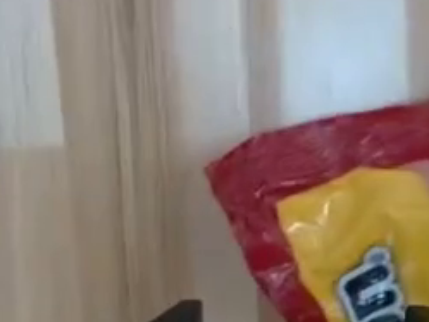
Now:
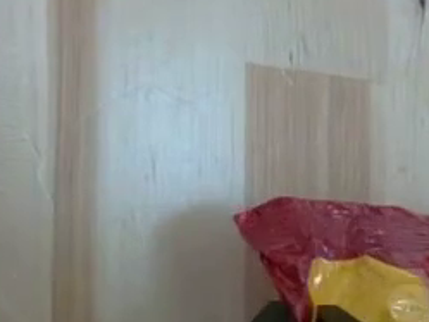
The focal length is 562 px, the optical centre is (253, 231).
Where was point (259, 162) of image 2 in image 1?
[422, 73]
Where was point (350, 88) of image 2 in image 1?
out of view
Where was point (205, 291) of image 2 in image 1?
hidden
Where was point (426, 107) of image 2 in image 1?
out of view
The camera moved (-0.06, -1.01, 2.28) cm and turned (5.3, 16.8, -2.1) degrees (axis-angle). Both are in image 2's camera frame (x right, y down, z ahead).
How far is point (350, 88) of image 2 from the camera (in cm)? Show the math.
Match in image 1: out of view, so can't triangulate
Depth by eye: about 14.3 cm
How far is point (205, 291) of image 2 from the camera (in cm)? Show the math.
Match in image 1: hidden, so can't triangulate
Depth by eye: about 12.6 cm
